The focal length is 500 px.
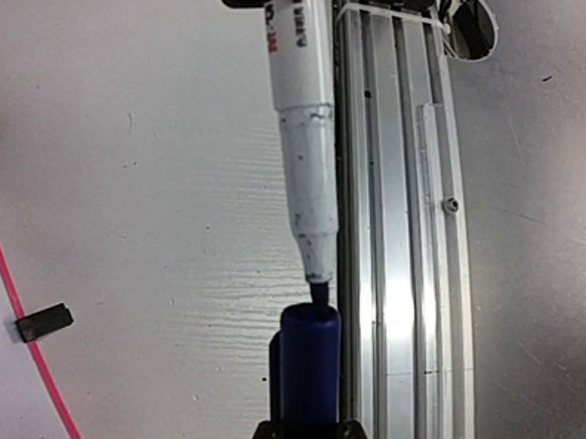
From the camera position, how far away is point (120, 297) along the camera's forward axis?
0.30 m

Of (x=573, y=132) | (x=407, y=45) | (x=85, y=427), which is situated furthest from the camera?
(x=573, y=132)

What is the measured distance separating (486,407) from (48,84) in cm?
39.1

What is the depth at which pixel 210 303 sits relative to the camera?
317 mm

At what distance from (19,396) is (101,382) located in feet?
0.21

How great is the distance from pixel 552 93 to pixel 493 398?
289 millimetres

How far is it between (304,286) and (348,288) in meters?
0.03

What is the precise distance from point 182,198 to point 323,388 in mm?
257

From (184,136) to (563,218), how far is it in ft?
1.05

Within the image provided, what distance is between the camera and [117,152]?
32.4cm

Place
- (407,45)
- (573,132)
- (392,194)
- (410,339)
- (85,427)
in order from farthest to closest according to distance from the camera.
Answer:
1. (573,132)
2. (407,45)
3. (392,194)
4. (410,339)
5. (85,427)

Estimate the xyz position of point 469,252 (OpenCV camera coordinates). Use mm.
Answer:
(132, 26, 361)

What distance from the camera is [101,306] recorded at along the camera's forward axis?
0.30m

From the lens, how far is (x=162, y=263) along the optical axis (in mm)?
315

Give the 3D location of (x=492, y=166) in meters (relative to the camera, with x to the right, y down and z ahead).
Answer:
(0.162, -0.042, 0.387)

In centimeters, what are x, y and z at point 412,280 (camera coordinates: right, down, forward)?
(8.3, 4.3, 34.4)

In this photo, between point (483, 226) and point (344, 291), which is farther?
point (483, 226)

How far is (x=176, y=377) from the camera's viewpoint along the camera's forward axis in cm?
30.0

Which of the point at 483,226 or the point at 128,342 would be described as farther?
the point at 483,226

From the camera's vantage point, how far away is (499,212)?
378 mm

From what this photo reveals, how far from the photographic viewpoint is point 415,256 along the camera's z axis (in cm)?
34.9

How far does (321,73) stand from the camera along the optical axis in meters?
0.08

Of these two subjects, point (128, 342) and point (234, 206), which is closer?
point (128, 342)
